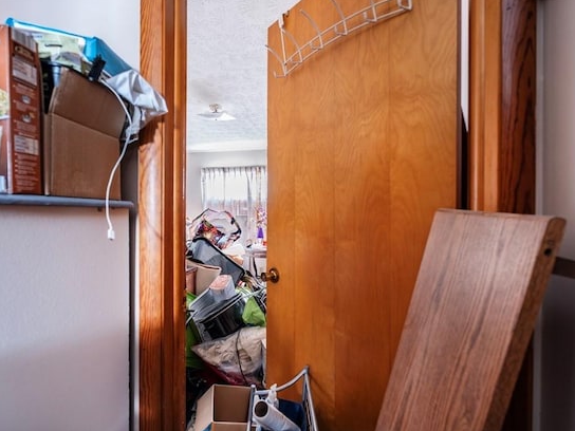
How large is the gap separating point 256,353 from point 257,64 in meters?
2.18

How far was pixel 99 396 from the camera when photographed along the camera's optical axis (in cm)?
72

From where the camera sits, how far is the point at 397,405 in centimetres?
66

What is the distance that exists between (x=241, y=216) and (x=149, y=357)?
4.67 meters

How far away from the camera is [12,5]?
2.62ft

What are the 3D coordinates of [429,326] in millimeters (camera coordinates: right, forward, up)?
(294, 626, -233)

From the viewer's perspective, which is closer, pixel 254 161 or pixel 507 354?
pixel 507 354

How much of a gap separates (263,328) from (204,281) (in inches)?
23.6

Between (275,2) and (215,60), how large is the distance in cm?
87

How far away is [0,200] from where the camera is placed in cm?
50

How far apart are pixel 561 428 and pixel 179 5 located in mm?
1437

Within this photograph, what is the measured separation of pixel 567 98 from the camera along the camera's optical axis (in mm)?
630

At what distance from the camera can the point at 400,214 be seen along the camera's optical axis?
2.75 feet

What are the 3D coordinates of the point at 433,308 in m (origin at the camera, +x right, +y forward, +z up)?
(0.30, 0.63, -0.20)

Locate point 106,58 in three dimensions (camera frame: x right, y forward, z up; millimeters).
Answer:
(-435, 675, 375)

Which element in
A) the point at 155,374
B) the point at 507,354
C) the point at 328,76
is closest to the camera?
the point at 507,354

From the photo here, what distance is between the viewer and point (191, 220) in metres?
5.22

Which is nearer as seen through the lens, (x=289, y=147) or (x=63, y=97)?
(x=63, y=97)

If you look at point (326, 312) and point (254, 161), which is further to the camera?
point (254, 161)

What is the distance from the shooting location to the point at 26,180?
54 cm

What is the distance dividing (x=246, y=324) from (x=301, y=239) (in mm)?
1166

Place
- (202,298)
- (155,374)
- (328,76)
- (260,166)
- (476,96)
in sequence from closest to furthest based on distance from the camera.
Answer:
(476,96) < (155,374) < (328,76) < (202,298) < (260,166)

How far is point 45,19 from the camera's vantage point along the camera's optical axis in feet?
2.67
